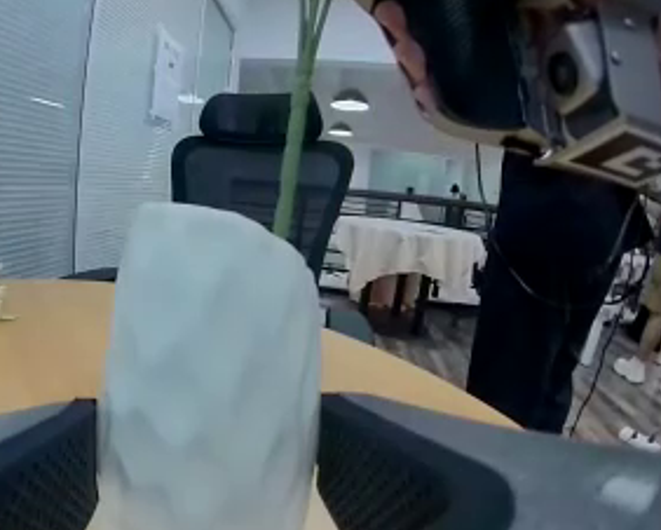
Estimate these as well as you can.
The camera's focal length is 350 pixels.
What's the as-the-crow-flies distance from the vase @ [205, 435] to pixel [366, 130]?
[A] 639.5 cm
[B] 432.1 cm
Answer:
B
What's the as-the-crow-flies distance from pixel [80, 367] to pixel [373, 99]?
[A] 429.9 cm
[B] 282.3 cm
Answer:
A
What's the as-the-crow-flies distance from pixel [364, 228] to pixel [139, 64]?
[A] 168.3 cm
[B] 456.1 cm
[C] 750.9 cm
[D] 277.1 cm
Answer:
A
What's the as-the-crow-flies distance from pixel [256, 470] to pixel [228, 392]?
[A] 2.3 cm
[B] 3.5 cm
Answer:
A
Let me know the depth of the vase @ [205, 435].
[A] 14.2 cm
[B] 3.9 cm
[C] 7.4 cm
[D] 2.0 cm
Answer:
C
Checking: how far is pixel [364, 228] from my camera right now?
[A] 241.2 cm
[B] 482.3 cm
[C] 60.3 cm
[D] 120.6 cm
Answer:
A
